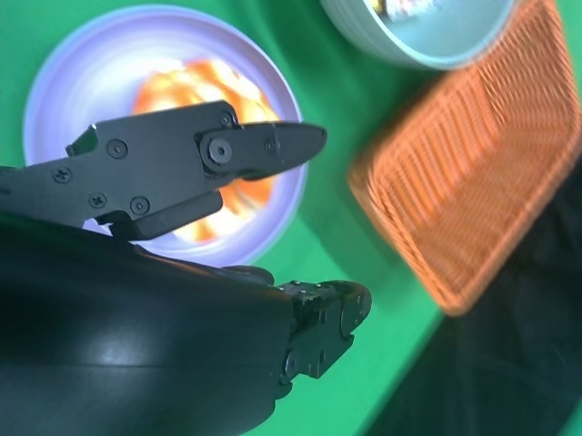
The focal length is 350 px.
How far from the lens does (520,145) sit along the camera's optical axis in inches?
17.44

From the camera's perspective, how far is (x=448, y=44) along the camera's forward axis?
1.034 ft

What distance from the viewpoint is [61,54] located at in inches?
8.87

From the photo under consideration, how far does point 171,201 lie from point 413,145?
355 mm

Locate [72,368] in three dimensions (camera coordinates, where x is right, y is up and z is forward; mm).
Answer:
(-39, -27, 62)

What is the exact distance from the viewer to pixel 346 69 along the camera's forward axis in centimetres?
35.1

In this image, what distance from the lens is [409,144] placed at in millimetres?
398

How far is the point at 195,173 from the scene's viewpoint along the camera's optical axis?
10.3cm

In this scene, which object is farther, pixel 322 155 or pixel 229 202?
pixel 322 155

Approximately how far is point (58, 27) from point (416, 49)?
0.937 feet

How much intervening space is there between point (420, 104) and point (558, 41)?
0.685 feet

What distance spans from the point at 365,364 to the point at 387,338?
0.044 m

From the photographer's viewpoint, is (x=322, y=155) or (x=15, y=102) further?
(x=322, y=155)

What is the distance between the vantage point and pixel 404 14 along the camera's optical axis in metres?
0.340

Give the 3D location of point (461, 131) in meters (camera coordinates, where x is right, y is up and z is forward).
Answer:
(0.210, 0.108, 0.441)

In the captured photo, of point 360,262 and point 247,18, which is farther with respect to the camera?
point 360,262

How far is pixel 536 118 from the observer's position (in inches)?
17.14
